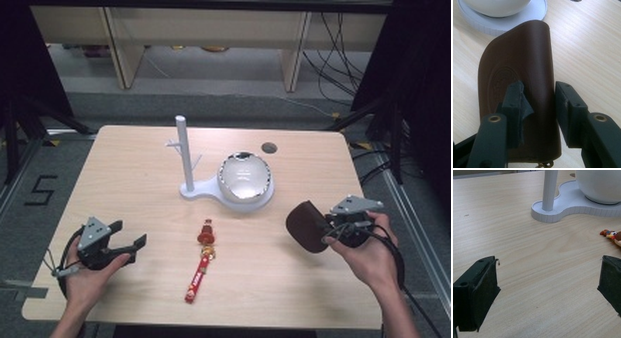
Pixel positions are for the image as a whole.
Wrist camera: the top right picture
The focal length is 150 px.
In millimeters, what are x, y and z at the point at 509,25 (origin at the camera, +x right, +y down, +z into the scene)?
(-47, -99, 255)

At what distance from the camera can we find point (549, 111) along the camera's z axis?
9.6 centimetres

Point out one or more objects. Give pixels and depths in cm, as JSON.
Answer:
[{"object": "brown pouch", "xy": [526, 62], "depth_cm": 10.3}]

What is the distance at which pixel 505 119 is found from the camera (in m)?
0.07

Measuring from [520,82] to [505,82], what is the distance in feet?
0.09

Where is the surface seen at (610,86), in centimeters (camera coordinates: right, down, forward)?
(12.4, 0.4, 26.9)

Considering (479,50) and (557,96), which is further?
(479,50)

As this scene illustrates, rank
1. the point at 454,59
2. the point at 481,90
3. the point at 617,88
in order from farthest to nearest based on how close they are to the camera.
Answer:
the point at 617,88
the point at 454,59
the point at 481,90

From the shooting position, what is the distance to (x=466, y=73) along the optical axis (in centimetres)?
21.5

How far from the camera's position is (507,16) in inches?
10.34

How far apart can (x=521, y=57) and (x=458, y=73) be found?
0.480 feet

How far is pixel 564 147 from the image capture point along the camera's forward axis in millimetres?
208

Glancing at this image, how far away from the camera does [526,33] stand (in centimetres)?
10.4

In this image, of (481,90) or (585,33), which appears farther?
(585,33)

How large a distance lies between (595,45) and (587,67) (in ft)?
0.20

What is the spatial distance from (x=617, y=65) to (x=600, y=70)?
42mm

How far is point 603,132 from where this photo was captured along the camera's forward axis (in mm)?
63

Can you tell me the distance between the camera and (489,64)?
0.513 ft
